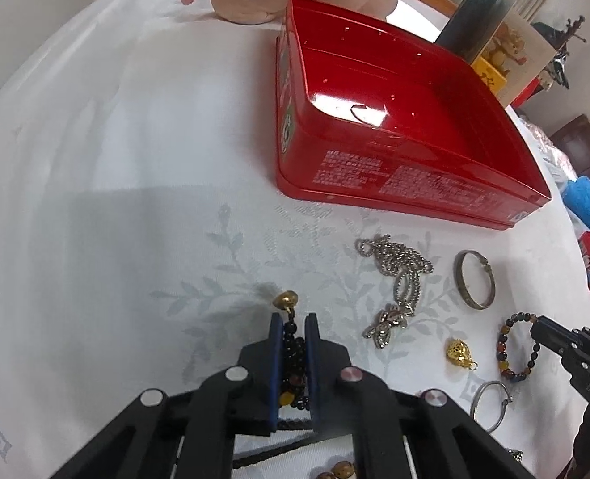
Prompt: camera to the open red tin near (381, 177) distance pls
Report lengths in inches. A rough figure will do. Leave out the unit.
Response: 6

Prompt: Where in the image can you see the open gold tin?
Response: not in frame

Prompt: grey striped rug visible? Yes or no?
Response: no

